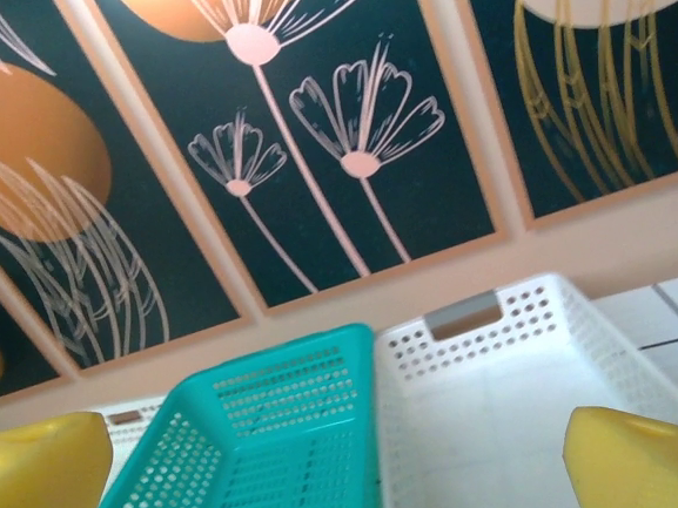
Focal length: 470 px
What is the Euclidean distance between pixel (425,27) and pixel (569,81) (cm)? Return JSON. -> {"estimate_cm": 15.3}
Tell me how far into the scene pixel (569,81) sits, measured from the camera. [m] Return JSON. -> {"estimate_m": 0.469}
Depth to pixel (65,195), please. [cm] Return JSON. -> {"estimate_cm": 59.1}
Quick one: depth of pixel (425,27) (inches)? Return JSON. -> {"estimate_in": 18.3}
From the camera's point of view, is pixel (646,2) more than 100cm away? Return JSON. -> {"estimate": false}
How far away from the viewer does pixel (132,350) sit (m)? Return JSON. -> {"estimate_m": 0.688}
